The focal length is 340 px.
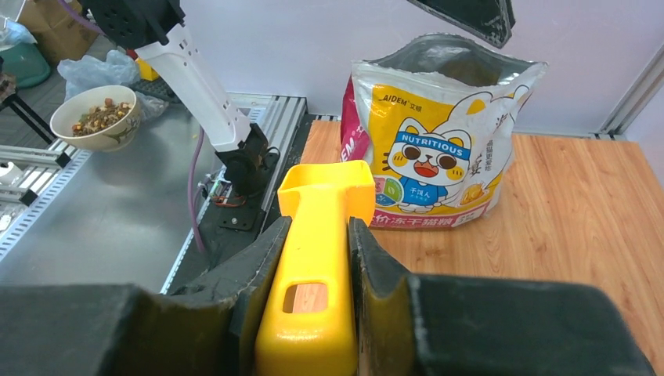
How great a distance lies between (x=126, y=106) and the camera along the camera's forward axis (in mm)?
800

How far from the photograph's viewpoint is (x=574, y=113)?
0.768m

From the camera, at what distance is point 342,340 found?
71 mm

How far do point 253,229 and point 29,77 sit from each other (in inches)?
111.13

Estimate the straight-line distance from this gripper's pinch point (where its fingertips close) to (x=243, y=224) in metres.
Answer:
0.512

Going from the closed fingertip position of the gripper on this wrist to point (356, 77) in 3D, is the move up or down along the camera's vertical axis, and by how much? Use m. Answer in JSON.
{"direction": "up", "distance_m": 0.159}

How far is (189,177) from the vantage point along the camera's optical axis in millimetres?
702

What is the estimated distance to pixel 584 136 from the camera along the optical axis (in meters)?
0.754

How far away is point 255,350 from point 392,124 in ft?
1.338

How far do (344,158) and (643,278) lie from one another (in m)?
0.512

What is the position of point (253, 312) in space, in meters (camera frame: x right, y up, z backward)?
(-0.018, -0.030, -0.079)

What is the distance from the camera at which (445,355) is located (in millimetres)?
30

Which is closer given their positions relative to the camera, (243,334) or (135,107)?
(243,334)

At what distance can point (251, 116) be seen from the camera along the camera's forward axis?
2.765 ft

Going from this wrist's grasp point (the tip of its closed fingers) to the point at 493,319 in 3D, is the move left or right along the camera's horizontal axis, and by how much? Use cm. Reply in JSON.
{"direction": "right", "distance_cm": 2.1}

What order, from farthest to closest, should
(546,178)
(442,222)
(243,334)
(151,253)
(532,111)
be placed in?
1. (532,111)
2. (546,178)
3. (151,253)
4. (442,222)
5. (243,334)

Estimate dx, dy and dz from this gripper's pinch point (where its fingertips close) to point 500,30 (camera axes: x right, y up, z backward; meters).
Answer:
(0.134, 0.134, -0.099)

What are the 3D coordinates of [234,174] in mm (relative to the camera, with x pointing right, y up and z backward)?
(-170, 21, -608)

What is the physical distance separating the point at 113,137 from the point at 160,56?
38.9 cm

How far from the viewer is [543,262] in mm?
556

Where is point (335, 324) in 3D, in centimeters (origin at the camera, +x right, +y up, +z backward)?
(0.2, -3.0, -7.3)

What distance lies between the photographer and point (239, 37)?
77.8 cm

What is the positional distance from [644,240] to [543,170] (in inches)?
7.72

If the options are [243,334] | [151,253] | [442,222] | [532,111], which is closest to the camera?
[243,334]

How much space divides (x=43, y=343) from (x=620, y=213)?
0.802m

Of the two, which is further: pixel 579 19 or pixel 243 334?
pixel 579 19

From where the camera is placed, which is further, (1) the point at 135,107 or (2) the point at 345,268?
(1) the point at 135,107
